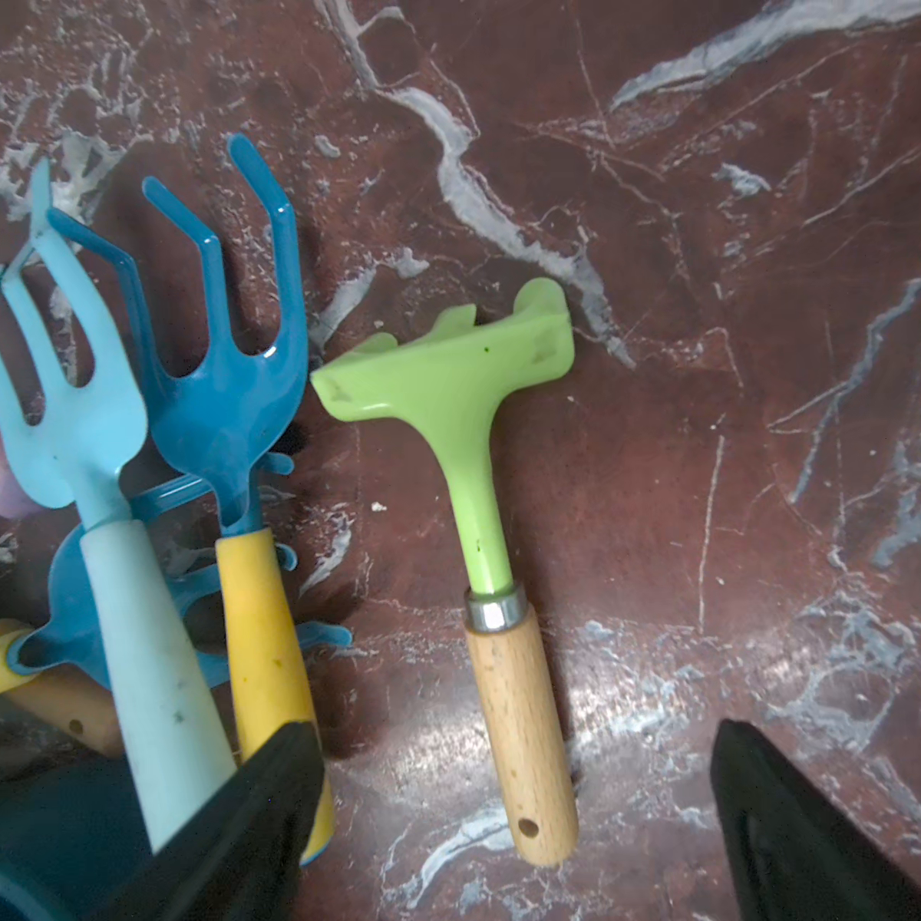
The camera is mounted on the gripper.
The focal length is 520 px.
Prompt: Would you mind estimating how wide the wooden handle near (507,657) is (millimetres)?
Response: 22 millimeters

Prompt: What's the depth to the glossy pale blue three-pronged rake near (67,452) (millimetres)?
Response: 177 millimeters

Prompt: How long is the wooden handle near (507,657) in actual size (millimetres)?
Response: 77 millimeters

